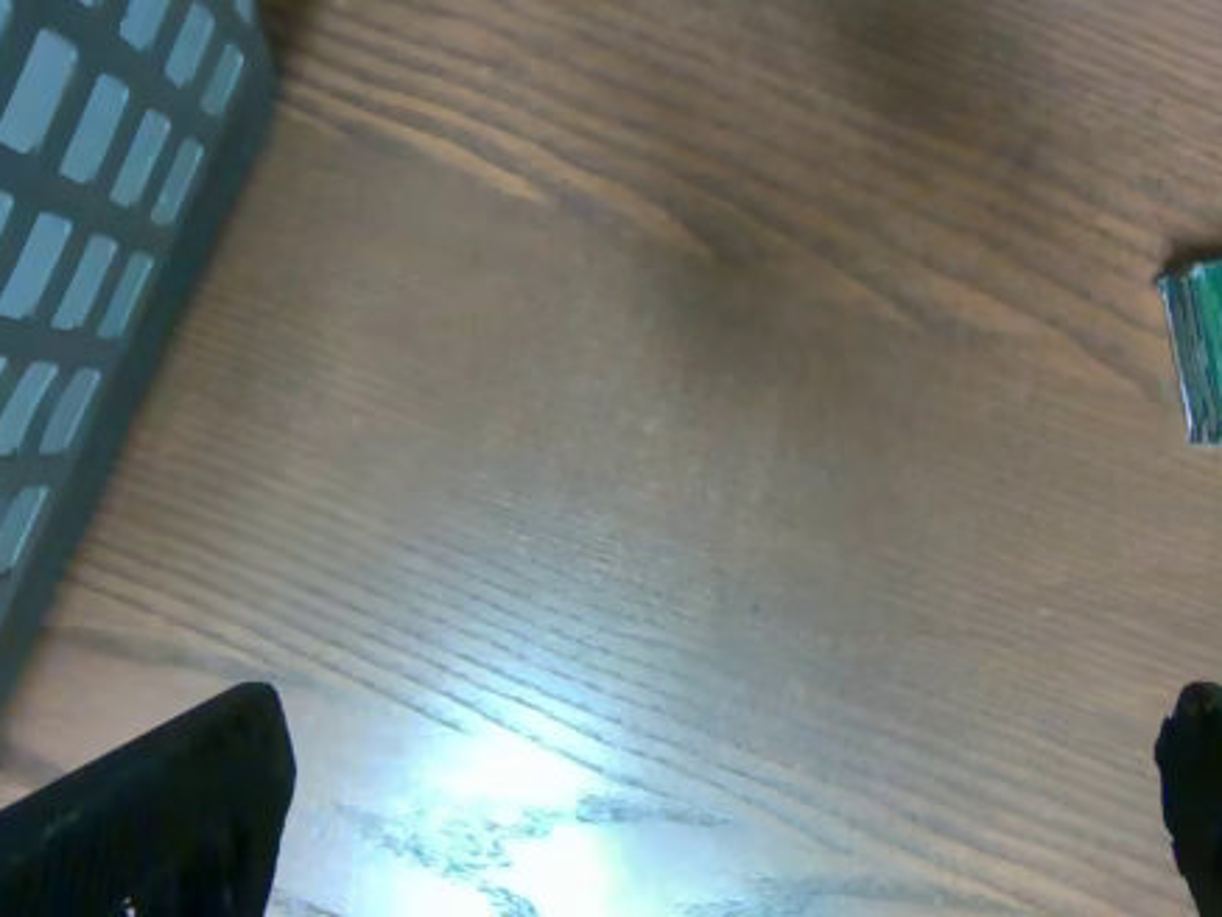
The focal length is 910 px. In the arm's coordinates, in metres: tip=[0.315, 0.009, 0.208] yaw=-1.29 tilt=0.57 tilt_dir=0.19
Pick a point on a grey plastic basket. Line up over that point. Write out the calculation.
Grey plastic basket: at (48, 76)
Where the gripper would land: (673, 581)
Offset right in the picture ≈ -0.142 m
Offset up in the picture ≈ 0.117 m
Picture right, in the arm's axes = (cos(yaw), sin(yaw)) = (cos(-1.29), sin(-1.29)) = (0.277, -0.961)
Picture up, in the arm's axes = (-sin(yaw), cos(yaw)) = (0.961, 0.277)
Move = offset right × picture right + offset up × picture up = -0.142 × (0.277, -0.961) + 0.117 × (0.961, 0.277) = (0.073, 0.169) m
New position = tip + move = (0.315, 0.009) + (0.073, 0.169) = (0.388, 0.178) m
Distance to move = √(0.073² + 0.169²) = 0.184 m
Already lined up (within 0.02 m)? 0.184 ≥ 0.02, so no
